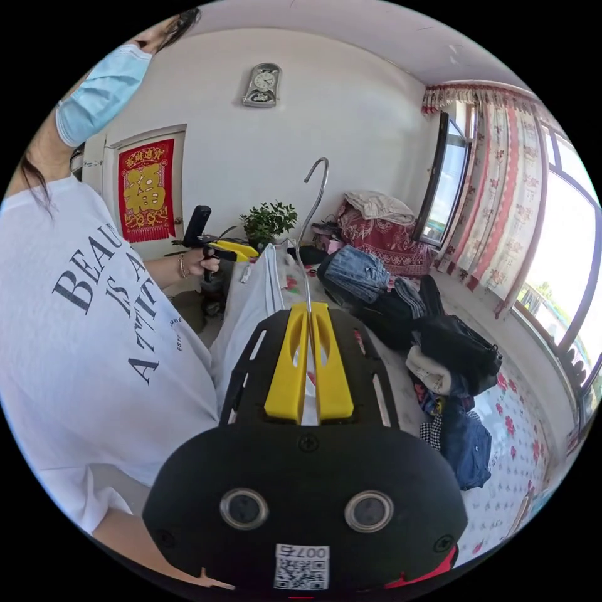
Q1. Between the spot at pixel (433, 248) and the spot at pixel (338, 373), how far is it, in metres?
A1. 2.45 m.

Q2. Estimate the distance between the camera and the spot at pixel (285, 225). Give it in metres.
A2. 1.40 m.

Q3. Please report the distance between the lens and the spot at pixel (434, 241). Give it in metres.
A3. 1.65 m.

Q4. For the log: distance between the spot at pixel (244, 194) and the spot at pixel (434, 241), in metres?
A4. 2.20 m.

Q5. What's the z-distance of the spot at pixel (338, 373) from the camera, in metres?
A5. 0.07 m.

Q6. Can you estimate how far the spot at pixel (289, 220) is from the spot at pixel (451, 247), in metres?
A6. 1.78 m.

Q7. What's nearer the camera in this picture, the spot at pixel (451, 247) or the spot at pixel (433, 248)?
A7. The spot at pixel (451, 247).

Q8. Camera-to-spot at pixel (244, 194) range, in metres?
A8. 1.54 m.

